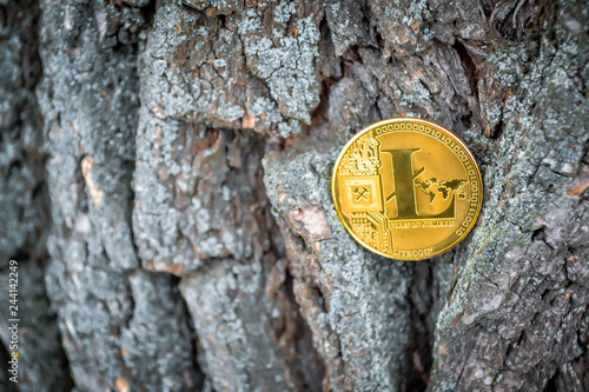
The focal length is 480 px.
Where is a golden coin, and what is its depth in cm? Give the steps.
Position in the image: (406, 188)
Edge pixels: (333, 168), (480, 208)
Apparent size = √((480 − 333)² + (208 − 168)²) = 152 px
True size ≈ 4.0 cm
Depth = focal length × true size ÷ apparent size = 480 × 4.0 ÷ 152 = 12.6 cm
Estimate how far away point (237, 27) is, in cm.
13.0
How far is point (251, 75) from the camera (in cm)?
13.3
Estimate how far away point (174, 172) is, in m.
0.143
